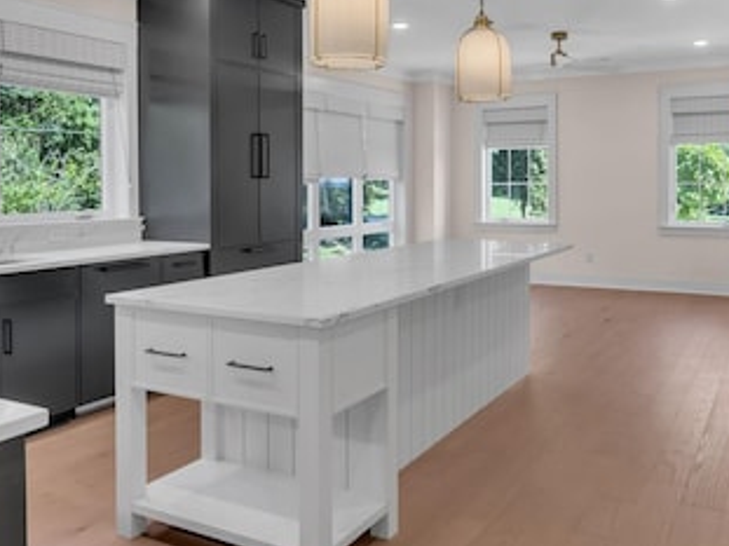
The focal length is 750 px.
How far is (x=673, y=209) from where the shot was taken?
8187 mm

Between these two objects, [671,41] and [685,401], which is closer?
[685,401]

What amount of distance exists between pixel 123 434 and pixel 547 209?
7016mm

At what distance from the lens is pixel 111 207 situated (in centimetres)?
490

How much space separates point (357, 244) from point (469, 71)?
4552mm

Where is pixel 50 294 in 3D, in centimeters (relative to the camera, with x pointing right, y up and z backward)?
(-159, -10, -388)

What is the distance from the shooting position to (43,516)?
2.92 m

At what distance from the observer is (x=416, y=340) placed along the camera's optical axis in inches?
134

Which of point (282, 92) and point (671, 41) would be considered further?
point (671, 41)

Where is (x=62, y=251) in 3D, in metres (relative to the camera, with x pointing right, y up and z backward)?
(-1.73, 0.13, -4.36)

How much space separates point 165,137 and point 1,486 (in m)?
3.94

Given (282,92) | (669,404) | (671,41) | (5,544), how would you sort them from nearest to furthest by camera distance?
1. (5,544)
2. (669,404)
3. (282,92)
4. (671,41)

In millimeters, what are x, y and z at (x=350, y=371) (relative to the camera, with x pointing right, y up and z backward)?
(-43, -305, -2433)

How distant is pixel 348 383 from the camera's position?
242 cm

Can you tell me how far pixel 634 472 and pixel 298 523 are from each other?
1601mm

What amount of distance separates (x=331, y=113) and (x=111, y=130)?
304 cm

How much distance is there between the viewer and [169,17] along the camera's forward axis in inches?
187

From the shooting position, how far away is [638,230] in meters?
8.32

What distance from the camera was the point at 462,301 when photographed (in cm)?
386

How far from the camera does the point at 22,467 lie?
4.09 feet

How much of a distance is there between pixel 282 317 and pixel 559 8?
436 cm

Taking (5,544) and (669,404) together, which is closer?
(5,544)

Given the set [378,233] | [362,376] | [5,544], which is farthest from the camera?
[378,233]
